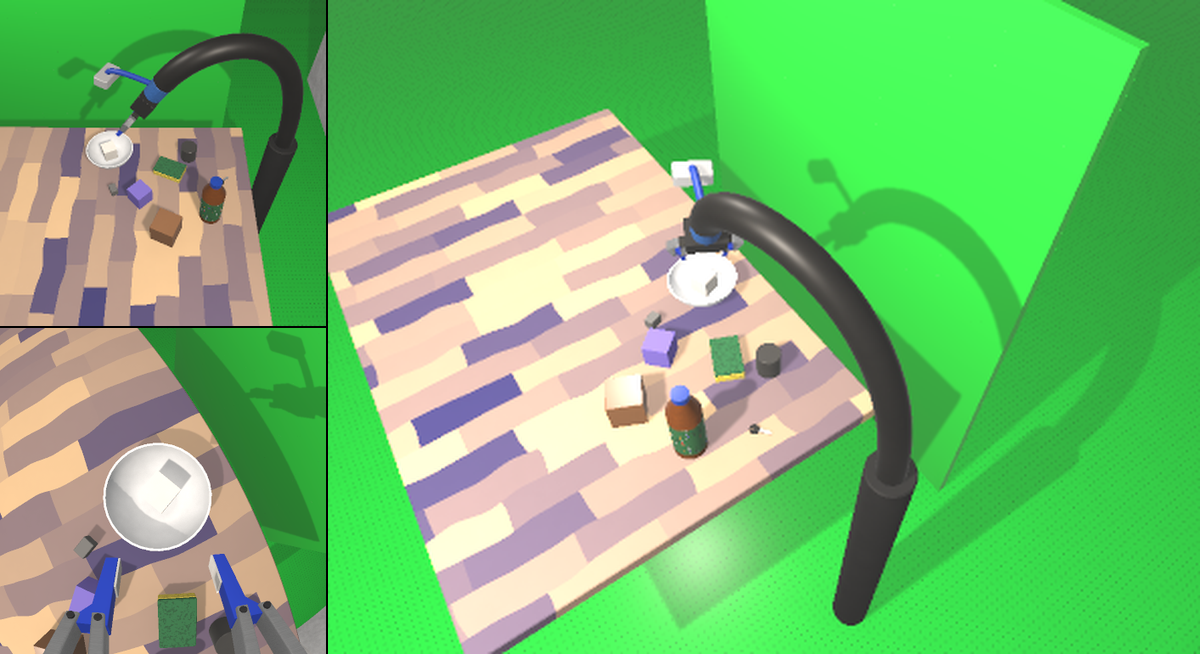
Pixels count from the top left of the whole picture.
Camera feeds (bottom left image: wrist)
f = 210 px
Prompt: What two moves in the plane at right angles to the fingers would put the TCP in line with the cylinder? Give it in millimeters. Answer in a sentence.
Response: The alignment correction needed for the cylinder in the gripper's own frame is 87 millimeters right and 172 millimeters down.

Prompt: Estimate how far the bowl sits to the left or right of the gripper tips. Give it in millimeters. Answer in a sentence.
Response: Lining my fingers up with the bowl takes a sideways move of 22 millimeters left.

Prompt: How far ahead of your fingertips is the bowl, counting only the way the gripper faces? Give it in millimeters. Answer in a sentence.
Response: Projected onto the approach axis, the distance from the fingertips to the bowl comes to 155 millimeters.

